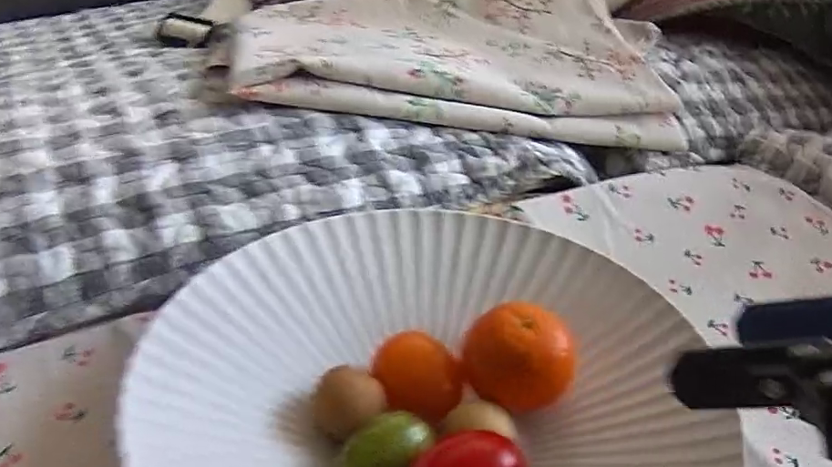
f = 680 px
Q1. In a mirror-image copy of this picture, where would the green fruit @ <375, 460> be relative to the small orange fruit @ <518, 352>: right or left?
(1) right (2) left
A1. (1) right

Q2. Which has less clearance from the photo's bottom edge, the small orange fruit @ <518, 352> or the green fruit @ <375, 460>?
(1) the green fruit (2) the small orange fruit
A2. (1) the green fruit

Q3. From the camera's view, does putting your hand on the right side of the green fruit @ <375, 460> and pushing move the green fruit @ <375, 460> toward the small orange fruit @ <518, 352>?
(1) yes (2) no
A3. (2) no

Q4. Suppose a sheet of paper hides the photo's left half. Would most of the white ribbed plate @ <219, 435> be hidden?
(1) yes (2) no
A4. (1) yes

Q5. To slip past the white ribbed plate @ <219, 435> without contact, should the gripper travel along the left or right part of the frame?
(1) left (2) right
A5. (2) right

